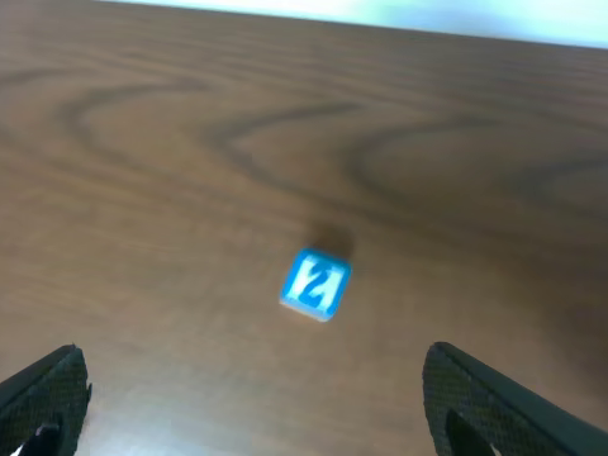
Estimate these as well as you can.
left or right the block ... right
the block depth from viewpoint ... 0.22 m
